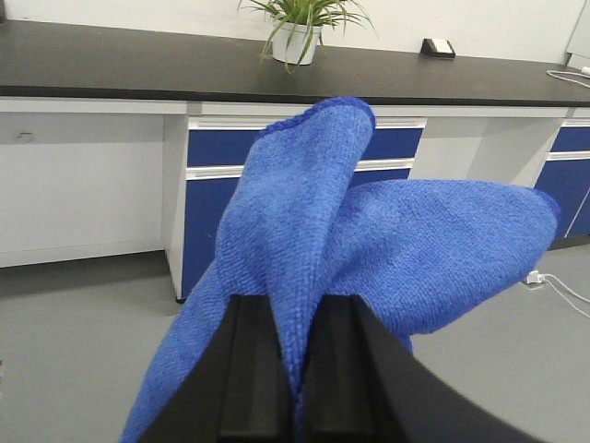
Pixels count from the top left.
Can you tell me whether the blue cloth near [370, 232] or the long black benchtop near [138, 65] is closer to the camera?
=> The blue cloth
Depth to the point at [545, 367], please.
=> 1.57 metres
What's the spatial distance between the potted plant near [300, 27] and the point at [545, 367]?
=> 1.41 metres
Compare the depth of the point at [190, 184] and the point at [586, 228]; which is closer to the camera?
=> The point at [190, 184]
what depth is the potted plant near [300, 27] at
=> 1.46 metres
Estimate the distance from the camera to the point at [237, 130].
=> 1.25 metres
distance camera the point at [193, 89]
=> 1.14 metres
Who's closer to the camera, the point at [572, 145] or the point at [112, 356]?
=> The point at [112, 356]
